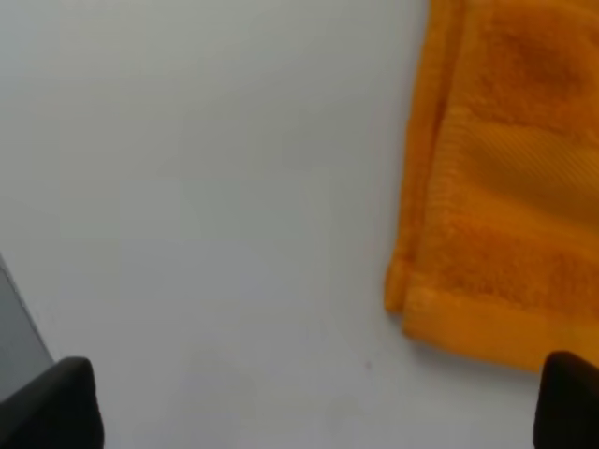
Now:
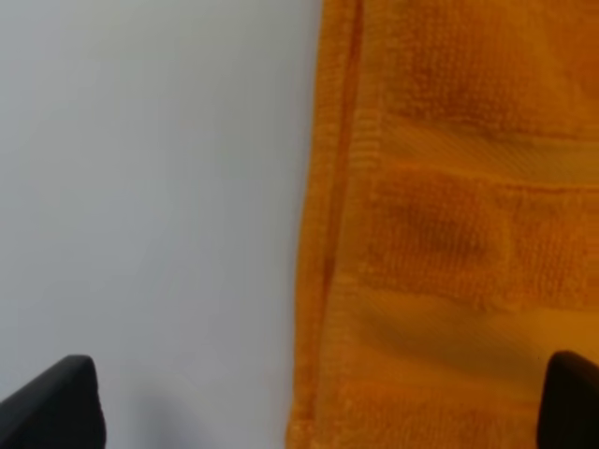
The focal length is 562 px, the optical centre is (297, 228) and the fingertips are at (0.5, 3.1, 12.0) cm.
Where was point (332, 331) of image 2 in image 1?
[441, 164]
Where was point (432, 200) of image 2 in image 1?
[537, 29]
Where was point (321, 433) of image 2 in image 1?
[423, 263]
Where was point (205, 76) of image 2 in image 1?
out of view
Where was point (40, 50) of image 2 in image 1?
out of view
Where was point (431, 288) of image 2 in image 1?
[535, 120]
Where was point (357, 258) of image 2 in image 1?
[471, 90]
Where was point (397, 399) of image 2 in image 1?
[495, 234]
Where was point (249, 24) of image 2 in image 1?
out of view
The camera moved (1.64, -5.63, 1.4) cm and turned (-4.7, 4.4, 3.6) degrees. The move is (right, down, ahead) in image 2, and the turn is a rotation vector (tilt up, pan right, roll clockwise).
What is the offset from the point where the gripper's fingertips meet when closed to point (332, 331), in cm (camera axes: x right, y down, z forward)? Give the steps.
Match in image 1: (441, 164)
Lens distortion: small
Without the rotation = (441, 164) rotated by (4.7, -4.4, -3.6) degrees = (392, 111)
Disparity in y = 111 - 331 = -220 px
Pixels from centre = 111 - 228 = -117 px
Depth = (focal length * move down - pixels from centre * move ahead) / disparity = (562 * (-5.63) - (-117) * 1.4) / (-220) = (-3164.06 - (-163.8)) / (-220) = -3000.26 / (-220) = 13.6 cm
Right of the camera = (x - centre x) * depth / focal length = (332 - 297) * 13.6 / 562 = 0.8 cm
Down from the camera = (y - centre y) * depth / focal length = (331 - 228) * 13.6 / 562 = 2.5 cm
Offset = (right, down, depth) - fingertips = (0.8, 2.5, 13.6) - (0.5, 3.1, 12.0) = (0.3, -0.6, 1.6) cm
Is that point where the fingertips would close? no
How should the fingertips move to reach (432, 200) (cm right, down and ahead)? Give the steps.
Match in image 1: (537, 29)
Lens distortion: small
Without the rotation = (537, 29) rotated by (4.7, -4.4, -3.6) degrees = (480, -32)
Disparity in y = -32 - 200 = -232 px
Pixels from centre = -32 - 228 = -260 px
Depth = (focal length * move down - pixels from centre * move ahead) / disparity = (562 * (-5.63) - (-260) * 1.4) / (-232) = (-3164.06 - (-364)) / (-232) = -2800.06 / (-232) = 12.1 cm
Right of the camera = (x - centre x) * depth / focal length = (432 - 297) * 12.1 / 562 = 2.9 cm
Down from the camera = (y - centre y) * depth / focal length = (200 - 228) * 12.1 / 562 = -0.6 cm
Offset = (right, down, depth) - fingertips = (2.9, -0.6, 12.1) - (0.5, 3.1, 12.0) = (2.4, -3.7, 0.1) cm
Is that point where the fingertips would close? no
